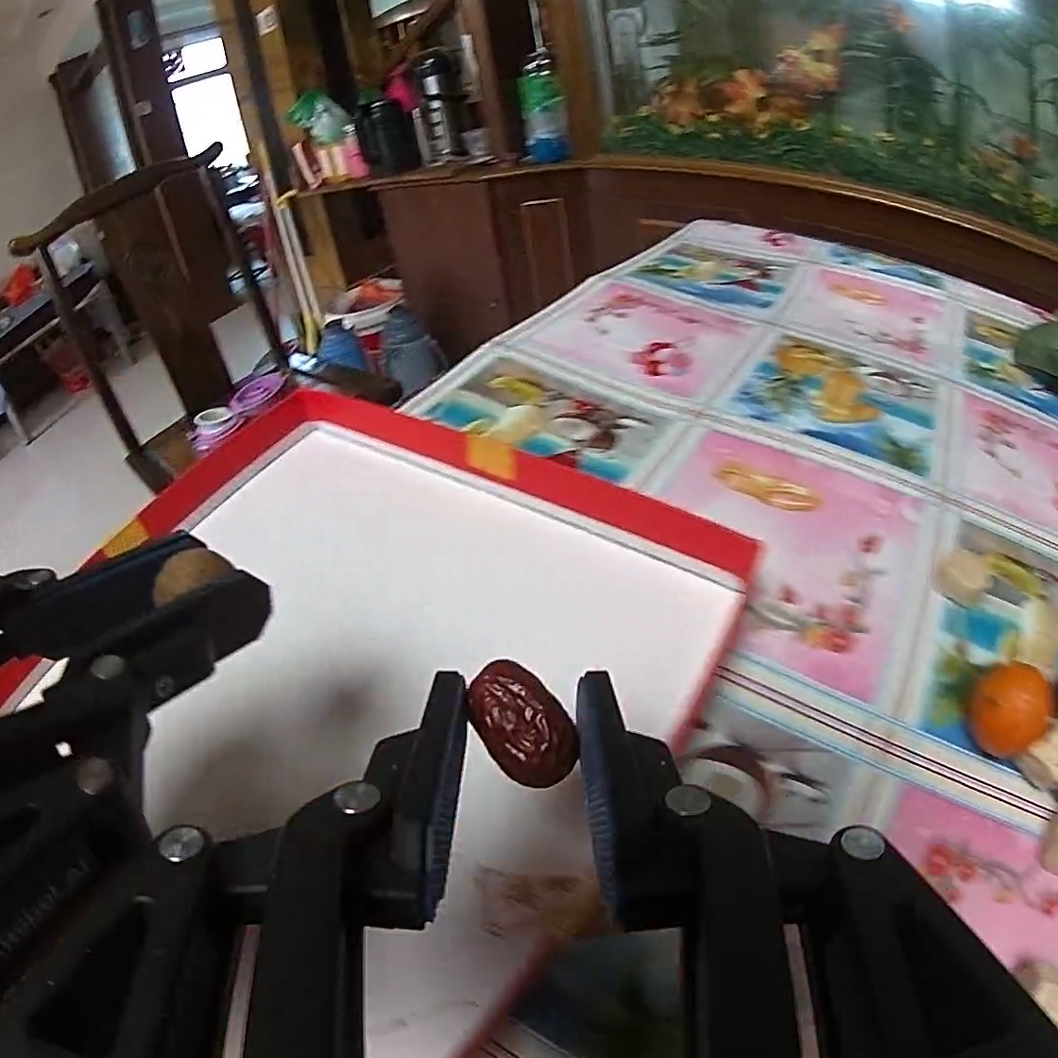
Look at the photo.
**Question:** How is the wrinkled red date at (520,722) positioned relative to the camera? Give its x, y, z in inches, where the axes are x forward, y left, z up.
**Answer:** 4.3, 0.0, -1.3

